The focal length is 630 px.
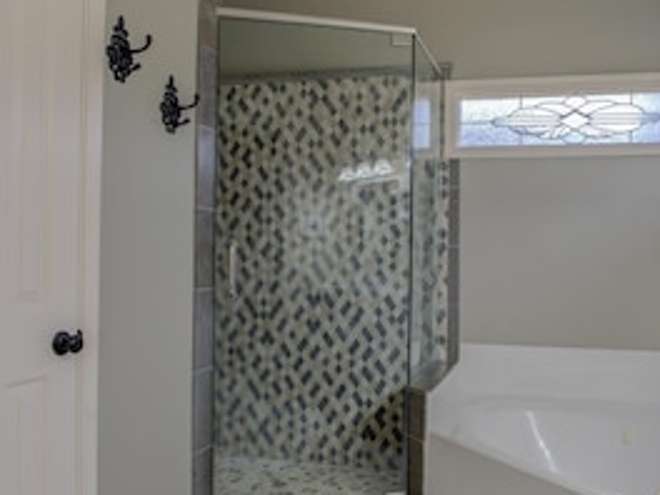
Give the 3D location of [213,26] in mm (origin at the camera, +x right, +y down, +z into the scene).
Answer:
(-382, -776, 2321)

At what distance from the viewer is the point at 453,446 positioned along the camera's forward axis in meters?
2.31

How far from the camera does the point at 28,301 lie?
165 cm

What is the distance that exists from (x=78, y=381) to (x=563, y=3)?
2.69 metres

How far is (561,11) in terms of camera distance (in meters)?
3.02

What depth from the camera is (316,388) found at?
10.7 ft

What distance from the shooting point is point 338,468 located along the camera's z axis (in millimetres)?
3084

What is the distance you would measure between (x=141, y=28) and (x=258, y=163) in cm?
133

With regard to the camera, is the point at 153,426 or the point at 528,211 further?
the point at 528,211

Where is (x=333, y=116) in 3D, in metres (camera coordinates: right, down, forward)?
(0.05, -0.67, 3.25)

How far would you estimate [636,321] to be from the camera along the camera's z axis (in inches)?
112

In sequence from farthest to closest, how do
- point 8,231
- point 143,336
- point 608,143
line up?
1. point 608,143
2. point 143,336
3. point 8,231

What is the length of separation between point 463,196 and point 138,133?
5.63 feet

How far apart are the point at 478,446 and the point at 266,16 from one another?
6.24 feet

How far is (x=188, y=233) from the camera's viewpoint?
221 centimetres

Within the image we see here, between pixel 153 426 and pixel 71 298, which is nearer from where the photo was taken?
pixel 71 298

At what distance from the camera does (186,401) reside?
2215 millimetres

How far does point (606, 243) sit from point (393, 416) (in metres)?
1.33

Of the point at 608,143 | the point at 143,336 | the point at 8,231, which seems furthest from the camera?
the point at 608,143

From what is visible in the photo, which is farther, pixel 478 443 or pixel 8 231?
pixel 478 443

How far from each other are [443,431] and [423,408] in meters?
0.12

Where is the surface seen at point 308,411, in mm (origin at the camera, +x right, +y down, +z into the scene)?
(-79, 833, 3253)

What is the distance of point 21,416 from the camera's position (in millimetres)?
1644
